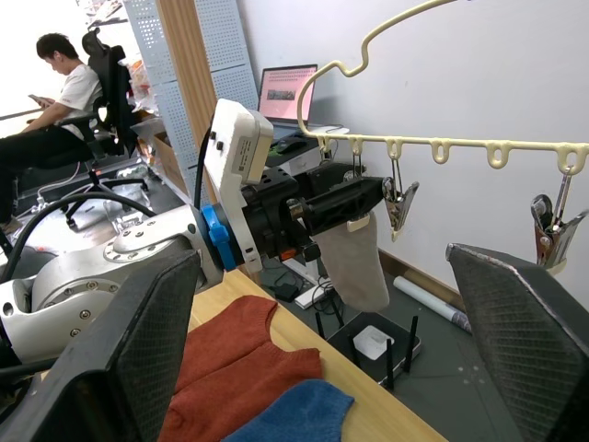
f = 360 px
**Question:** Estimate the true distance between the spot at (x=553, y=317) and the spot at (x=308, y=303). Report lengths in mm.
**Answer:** 1360mm.

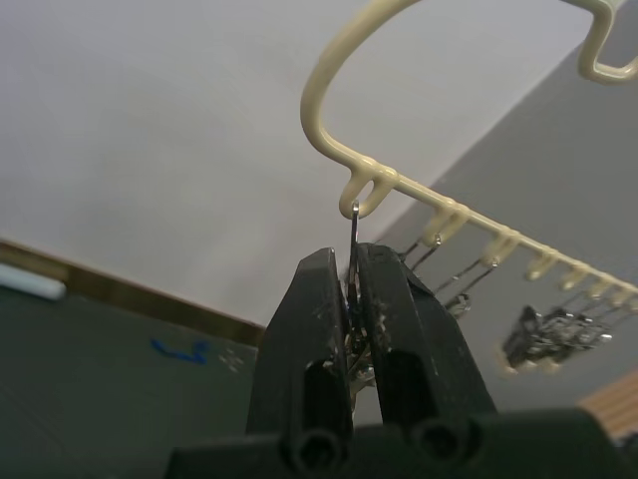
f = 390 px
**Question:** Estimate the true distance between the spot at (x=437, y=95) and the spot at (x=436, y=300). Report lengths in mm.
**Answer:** 816mm.

